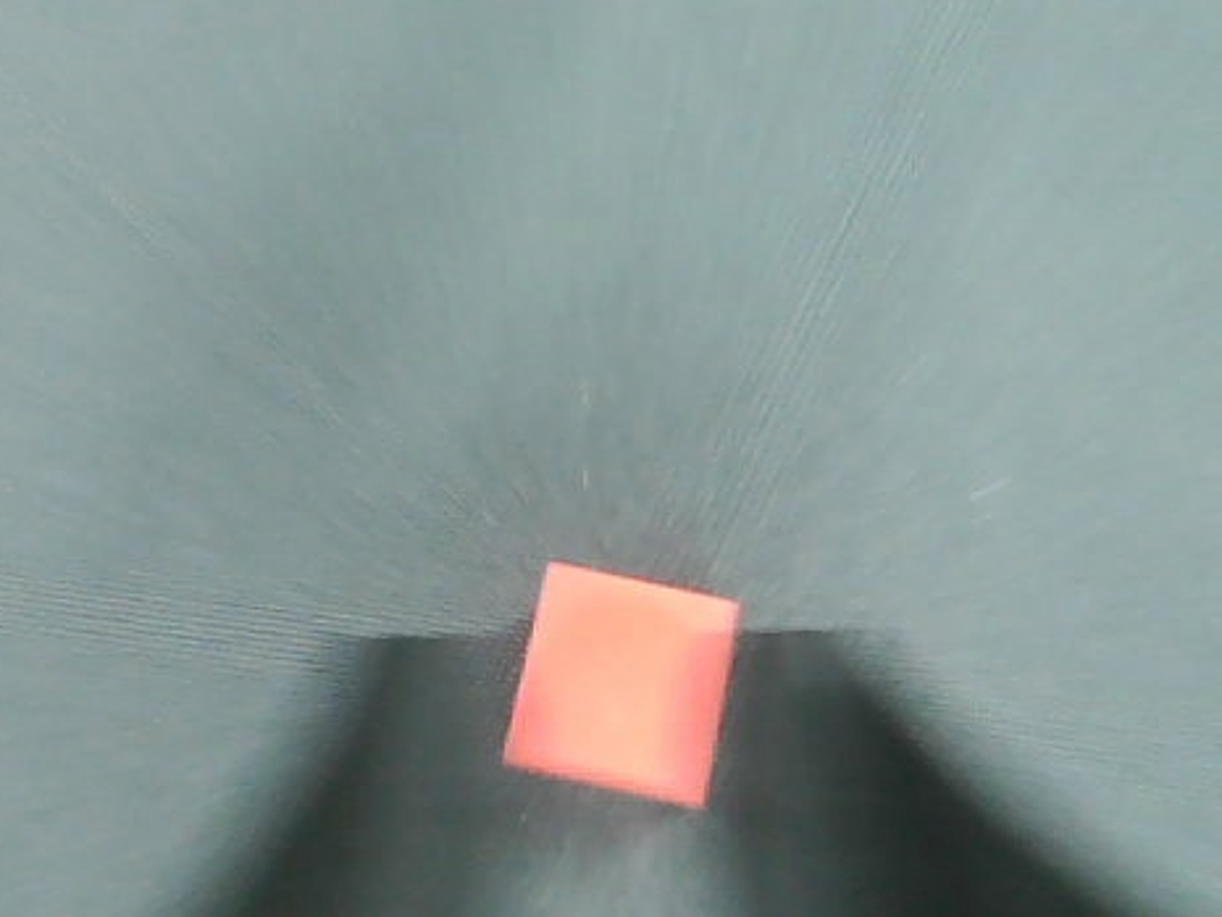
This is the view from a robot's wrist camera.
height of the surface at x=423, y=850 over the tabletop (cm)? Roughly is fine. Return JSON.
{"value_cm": 19}

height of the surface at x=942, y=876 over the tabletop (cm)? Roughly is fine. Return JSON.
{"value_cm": 19}

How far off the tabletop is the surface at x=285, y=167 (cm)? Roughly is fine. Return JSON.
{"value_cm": 0}

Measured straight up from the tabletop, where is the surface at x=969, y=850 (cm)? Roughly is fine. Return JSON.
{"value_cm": 19}

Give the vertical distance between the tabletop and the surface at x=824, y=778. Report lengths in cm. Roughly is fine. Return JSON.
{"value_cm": 18}

